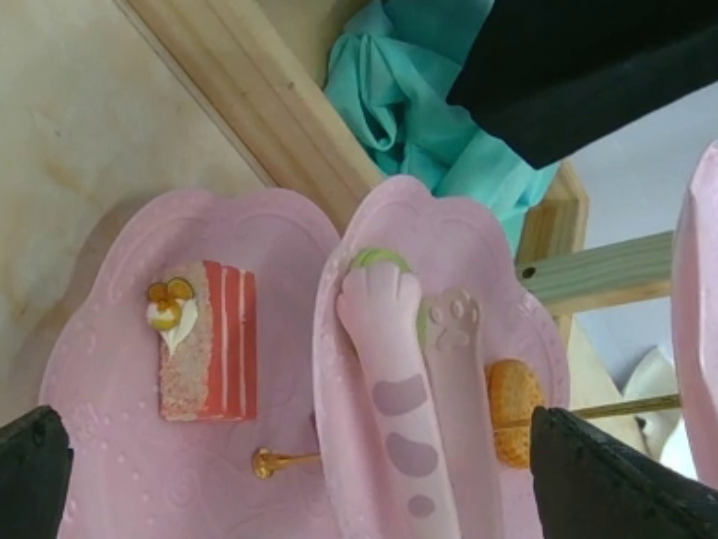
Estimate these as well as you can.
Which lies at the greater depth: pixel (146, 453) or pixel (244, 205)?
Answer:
Pixel (244, 205).
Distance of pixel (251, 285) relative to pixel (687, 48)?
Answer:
Around 20.6 cm.
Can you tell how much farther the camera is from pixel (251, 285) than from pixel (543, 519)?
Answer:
Around 20.6 cm.
